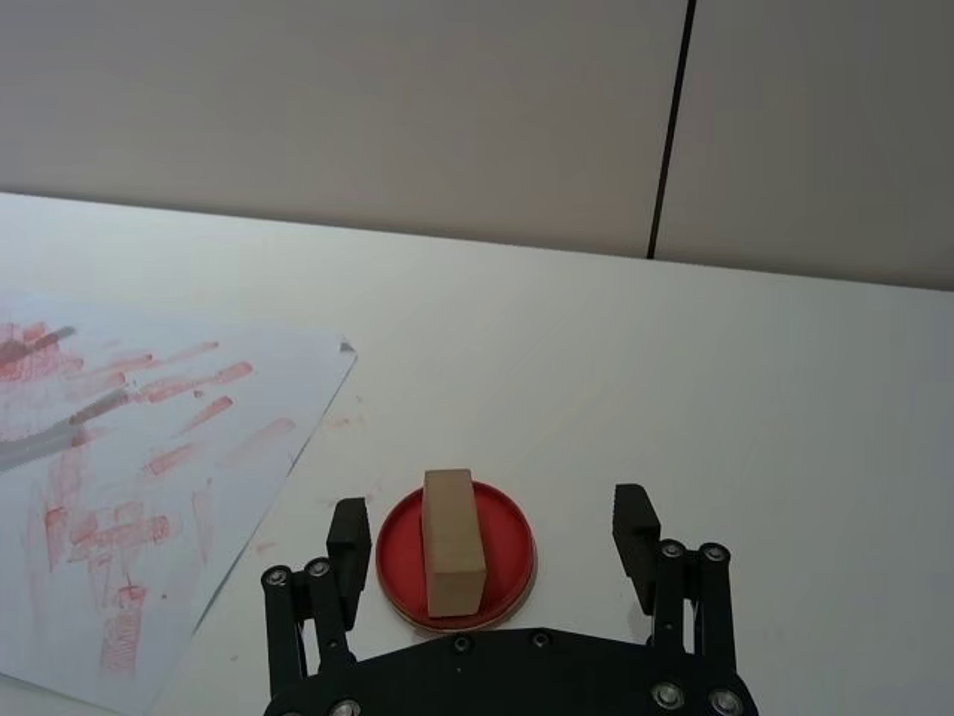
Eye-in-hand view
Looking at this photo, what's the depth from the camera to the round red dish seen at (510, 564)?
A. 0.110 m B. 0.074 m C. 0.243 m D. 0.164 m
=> C. 0.243 m
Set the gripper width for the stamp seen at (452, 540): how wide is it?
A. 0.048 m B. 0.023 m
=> B. 0.023 m
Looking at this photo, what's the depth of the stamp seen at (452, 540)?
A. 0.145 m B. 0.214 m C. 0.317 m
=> B. 0.214 m
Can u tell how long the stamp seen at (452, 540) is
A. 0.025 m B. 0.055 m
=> B. 0.055 m
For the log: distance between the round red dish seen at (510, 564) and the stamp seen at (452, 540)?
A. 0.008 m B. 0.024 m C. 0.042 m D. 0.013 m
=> C. 0.042 m
